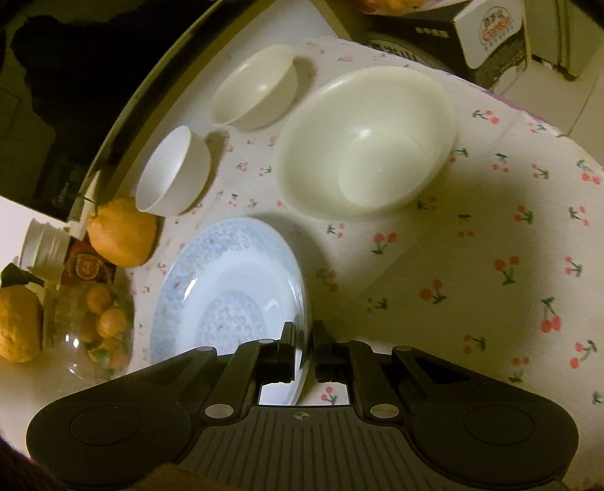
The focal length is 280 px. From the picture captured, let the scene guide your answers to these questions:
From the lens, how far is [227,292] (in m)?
0.189

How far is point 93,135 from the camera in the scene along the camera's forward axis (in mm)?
221

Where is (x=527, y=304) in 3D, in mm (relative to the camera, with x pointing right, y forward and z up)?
(105, 101, -20)

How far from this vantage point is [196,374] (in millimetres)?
72

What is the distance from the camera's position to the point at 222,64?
0.278m

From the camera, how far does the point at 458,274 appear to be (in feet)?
0.412

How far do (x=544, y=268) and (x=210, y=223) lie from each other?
261mm

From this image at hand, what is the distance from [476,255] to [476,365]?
5.4cm

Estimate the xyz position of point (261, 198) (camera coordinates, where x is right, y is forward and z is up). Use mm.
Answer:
(-34, 224, 51)

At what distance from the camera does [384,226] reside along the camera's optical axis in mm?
157

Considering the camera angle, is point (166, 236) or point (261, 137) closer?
point (261, 137)

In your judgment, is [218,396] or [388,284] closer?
[218,396]

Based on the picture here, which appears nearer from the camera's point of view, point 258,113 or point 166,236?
point 258,113

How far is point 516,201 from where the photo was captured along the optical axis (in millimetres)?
113

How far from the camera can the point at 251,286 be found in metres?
0.177

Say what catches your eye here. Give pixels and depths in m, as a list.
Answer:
- pale blue patterned plate (226,279): 0.192 m

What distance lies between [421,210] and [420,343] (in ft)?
0.235

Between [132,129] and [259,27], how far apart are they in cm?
20.8
